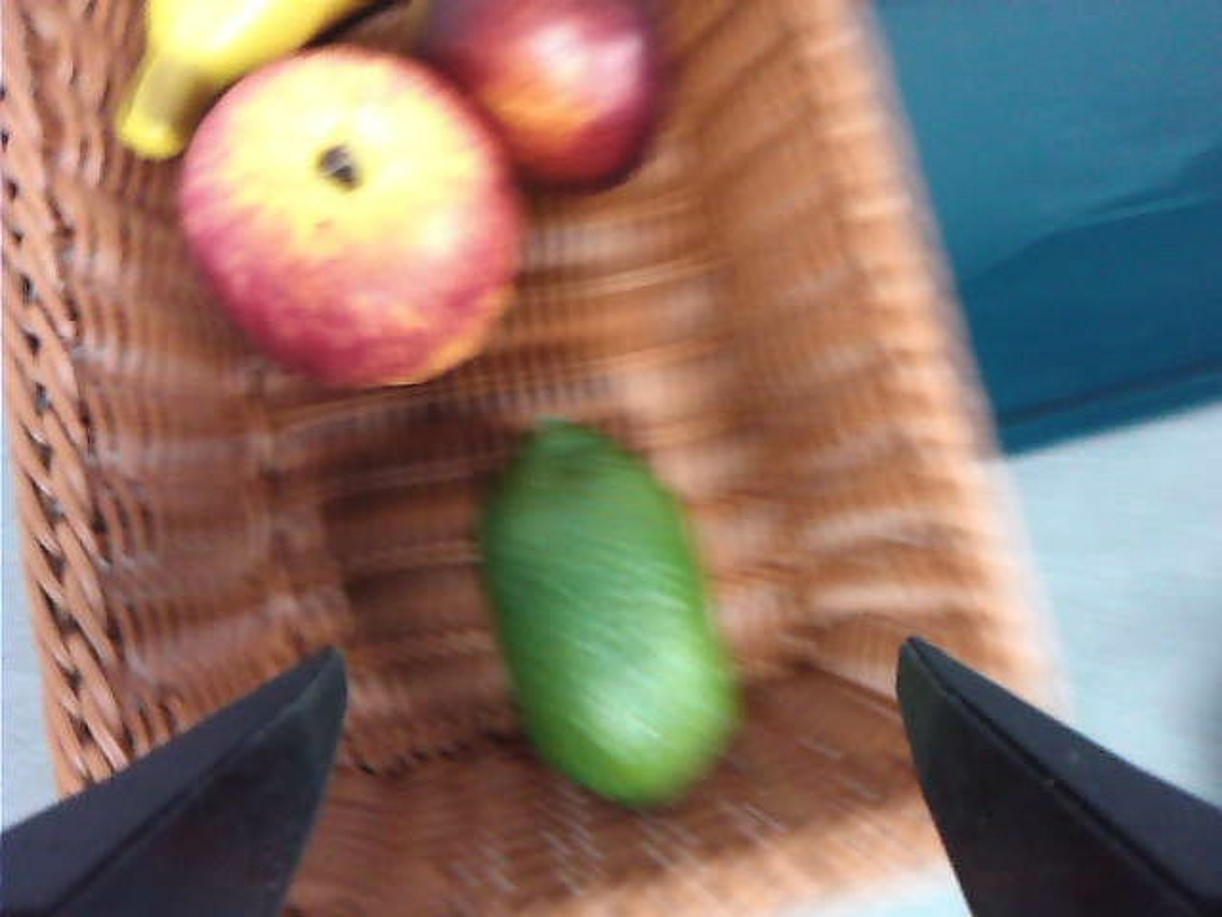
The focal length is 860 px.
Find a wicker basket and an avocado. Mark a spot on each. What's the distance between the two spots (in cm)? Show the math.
Wicker basket: pixel (804, 381), depth: about 22.9 cm
Avocado: pixel (606, 610), depth: about 18.2 cm
Offset across the image: about 7.4 cm
Depth offset = 22.9 - 18.2 = 4.7 cm
Total distance = sqrt(offset across the image^2 + depth offset^2) = sqrt(7.4^2 + 4.7^2) = 8.8 cm
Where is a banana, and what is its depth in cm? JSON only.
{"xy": [199, 58], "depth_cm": 20.1}
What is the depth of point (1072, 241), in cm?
28.0
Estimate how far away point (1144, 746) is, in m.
0.25
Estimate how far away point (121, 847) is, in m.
0.08
